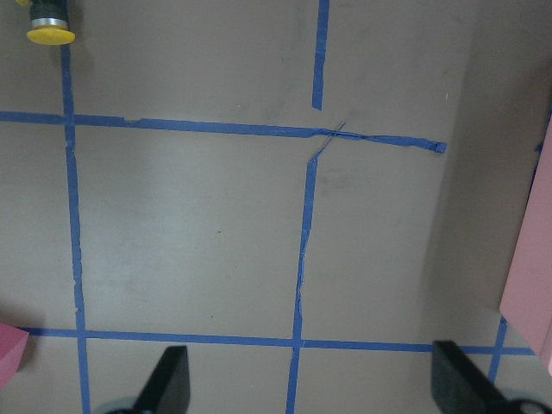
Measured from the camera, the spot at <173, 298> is 0.441 m away.
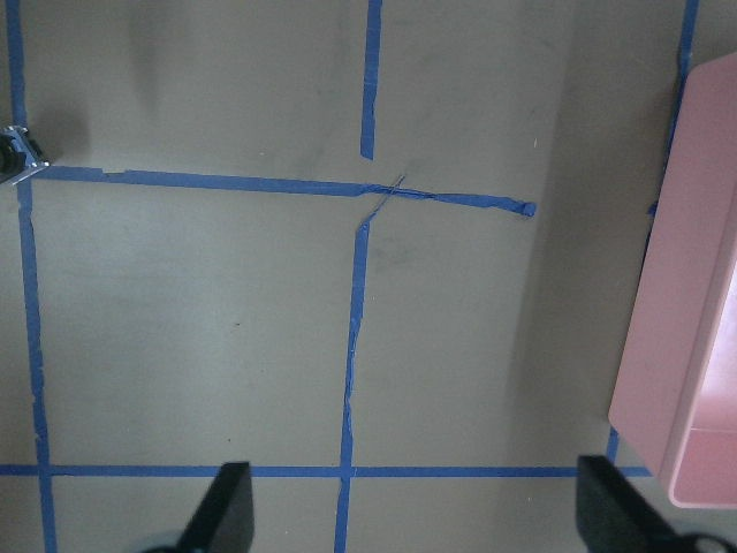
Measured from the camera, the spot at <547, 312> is 0.438 m away.
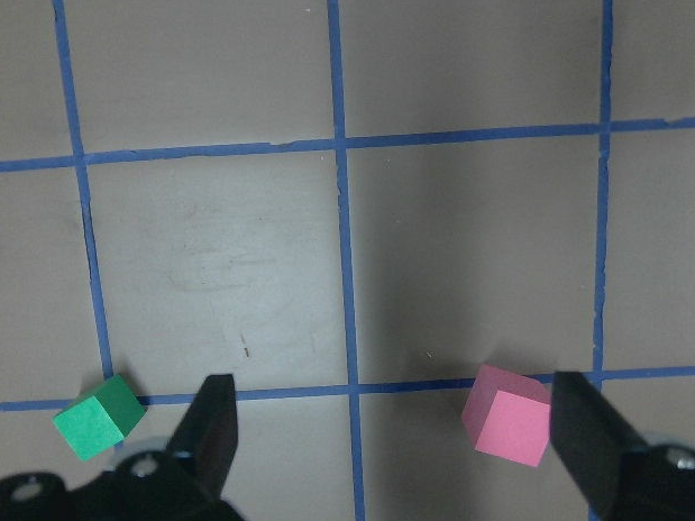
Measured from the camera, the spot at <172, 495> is 0.091 m away.
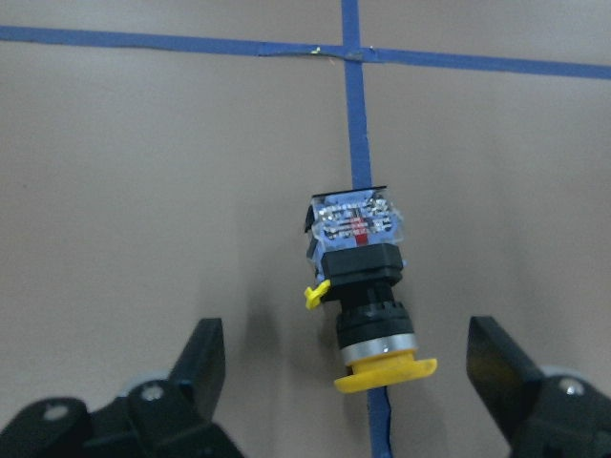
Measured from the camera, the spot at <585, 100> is 0.256 m away.
